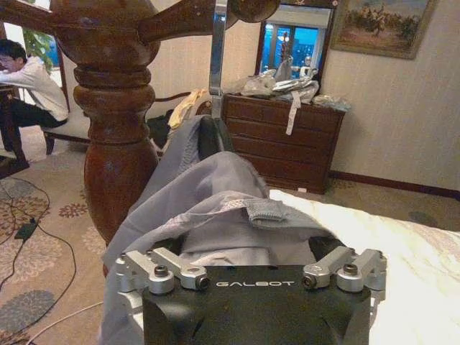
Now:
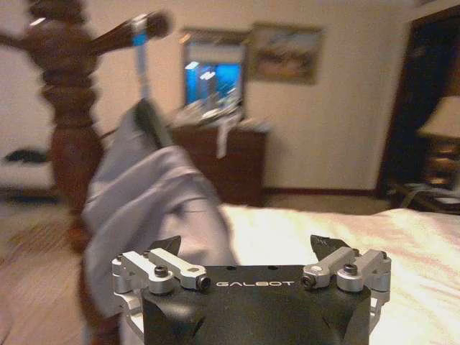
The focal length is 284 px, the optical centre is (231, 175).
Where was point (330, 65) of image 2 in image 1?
[439, 35]
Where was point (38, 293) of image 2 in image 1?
[100, 247]
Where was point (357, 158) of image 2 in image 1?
[449, 152]
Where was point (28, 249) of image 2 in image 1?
hidden
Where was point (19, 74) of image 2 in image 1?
hidden
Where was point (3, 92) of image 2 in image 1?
hidden
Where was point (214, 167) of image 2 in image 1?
[279, 143]
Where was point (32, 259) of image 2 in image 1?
hidden
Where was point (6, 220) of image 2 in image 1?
[81, 171]
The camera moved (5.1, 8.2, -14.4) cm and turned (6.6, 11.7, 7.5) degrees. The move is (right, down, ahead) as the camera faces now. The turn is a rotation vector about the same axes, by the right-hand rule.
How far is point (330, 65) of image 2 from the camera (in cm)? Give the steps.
In image 1: (439, 35)
Lens distortion: small
Corrected for the turn = (439, 35) rotated by (-6.6, -11.7, -7.5) degrees = (339, 68)
Parallax in x = 339 − 330 = 9 px, too small to triangulate
Estimated depth ≈ 333.4 cm
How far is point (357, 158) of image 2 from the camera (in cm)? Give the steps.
In image 1: (449, 152)
Lens distortion: small
Corrected for the turn = (449, 152) rotated by (-6.6, -11.7, -7.5) degrees = (365, 164)
Parallax in x = 365 − 357 = 8 px, too small to triangulate
Estimated depth ≈ 369.9 cm
